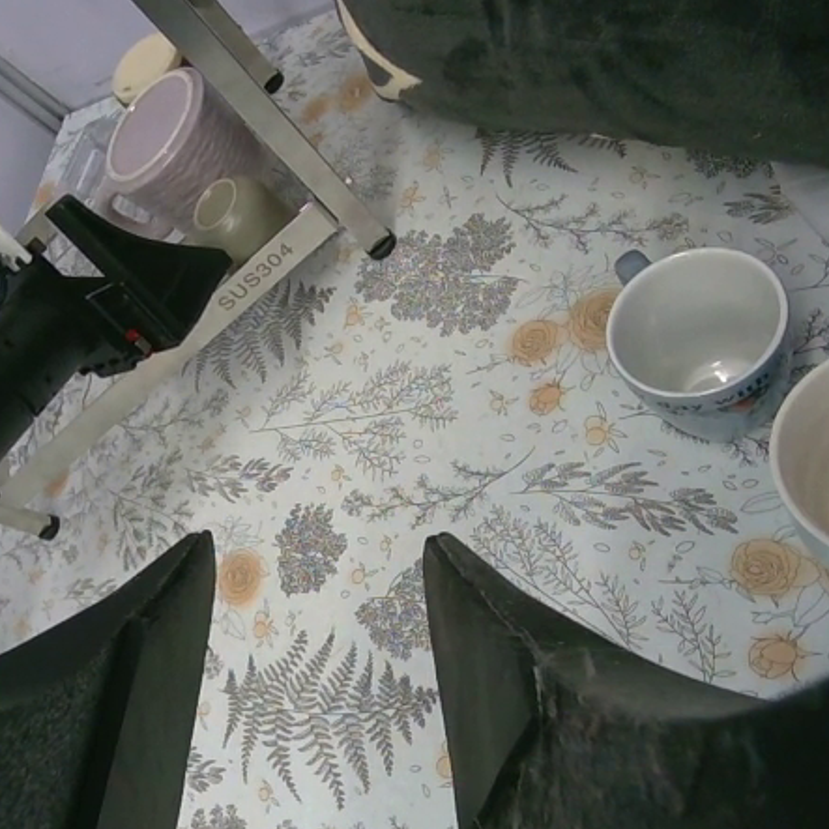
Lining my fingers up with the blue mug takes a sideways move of 173 mm right.
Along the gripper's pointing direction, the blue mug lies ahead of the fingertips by 180 mm.
